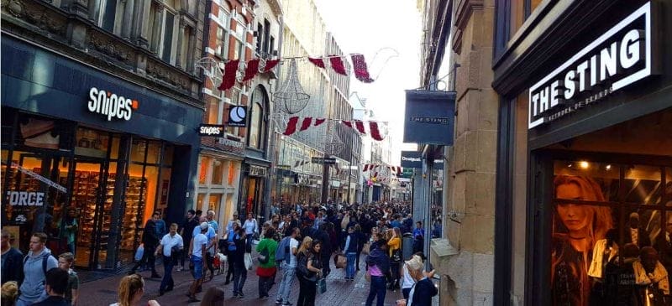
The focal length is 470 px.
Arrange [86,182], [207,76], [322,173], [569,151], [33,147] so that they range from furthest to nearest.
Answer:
[322,173], [207,76], [86,182], [33,147], [569,151]

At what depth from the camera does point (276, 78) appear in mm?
27547

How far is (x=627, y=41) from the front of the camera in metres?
2.78

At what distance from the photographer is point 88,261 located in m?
13.2

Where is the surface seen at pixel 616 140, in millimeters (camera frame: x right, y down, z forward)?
(2697, -121, 4523)

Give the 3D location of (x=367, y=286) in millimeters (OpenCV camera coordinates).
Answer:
(900, 3818, 13430)

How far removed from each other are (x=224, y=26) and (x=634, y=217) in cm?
1799

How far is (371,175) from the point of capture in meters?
68.4

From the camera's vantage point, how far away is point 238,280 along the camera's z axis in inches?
444

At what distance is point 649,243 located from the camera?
5359mm

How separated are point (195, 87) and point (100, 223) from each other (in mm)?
6651

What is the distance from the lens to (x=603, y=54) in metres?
3.10

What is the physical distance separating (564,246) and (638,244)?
1232 millimetres

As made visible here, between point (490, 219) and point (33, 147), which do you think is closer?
point (490, 219)

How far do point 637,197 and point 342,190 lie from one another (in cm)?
5461

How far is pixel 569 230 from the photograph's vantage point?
15.9 feet

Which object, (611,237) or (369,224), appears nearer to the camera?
(611,237)

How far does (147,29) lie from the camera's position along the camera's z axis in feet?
47.7

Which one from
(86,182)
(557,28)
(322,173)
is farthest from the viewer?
(322,173)

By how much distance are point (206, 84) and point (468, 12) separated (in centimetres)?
1435

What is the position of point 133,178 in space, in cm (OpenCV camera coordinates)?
(-646, 83, 1502)

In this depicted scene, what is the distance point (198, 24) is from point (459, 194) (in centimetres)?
1470

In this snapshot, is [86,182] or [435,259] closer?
[435,259]
